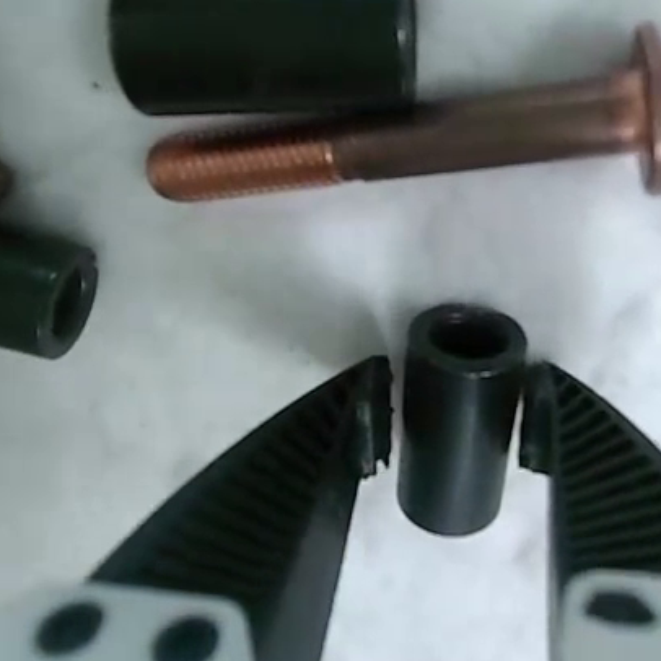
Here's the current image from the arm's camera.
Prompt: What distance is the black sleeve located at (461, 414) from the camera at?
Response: approx. 10.7 centimetres

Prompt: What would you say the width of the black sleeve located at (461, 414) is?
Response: approx. 1.7 centimetres

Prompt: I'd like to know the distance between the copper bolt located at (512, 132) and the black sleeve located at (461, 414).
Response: approx. 4.3 centimetres

